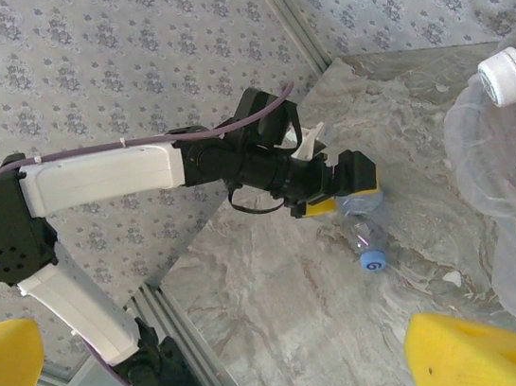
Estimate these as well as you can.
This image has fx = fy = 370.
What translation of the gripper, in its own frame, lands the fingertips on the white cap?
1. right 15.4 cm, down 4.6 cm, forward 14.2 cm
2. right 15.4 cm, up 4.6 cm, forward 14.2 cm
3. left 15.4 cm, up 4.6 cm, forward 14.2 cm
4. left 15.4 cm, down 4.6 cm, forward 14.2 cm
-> 2
